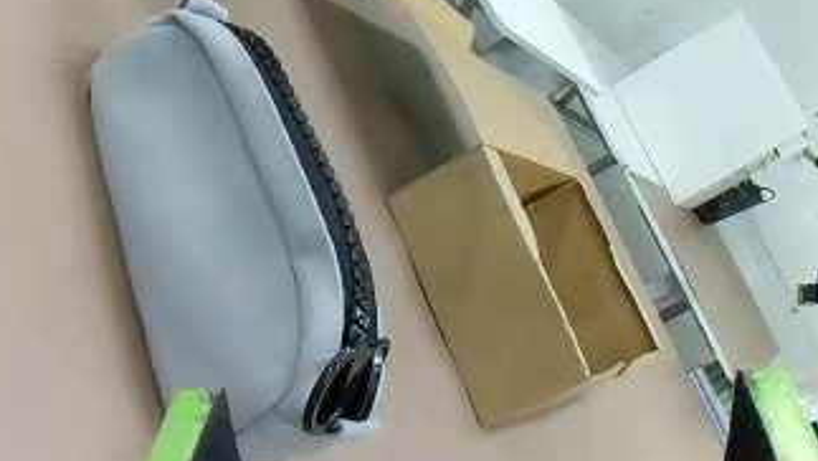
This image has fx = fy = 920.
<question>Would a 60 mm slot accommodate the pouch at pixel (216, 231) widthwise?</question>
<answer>No.</answer>
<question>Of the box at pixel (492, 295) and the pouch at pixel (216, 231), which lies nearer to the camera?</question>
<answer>The pouch.</answer>
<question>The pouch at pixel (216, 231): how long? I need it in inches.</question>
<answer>8.1 in.</answer>
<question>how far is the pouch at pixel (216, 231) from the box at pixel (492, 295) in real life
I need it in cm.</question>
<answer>29.1 cm.</answer>
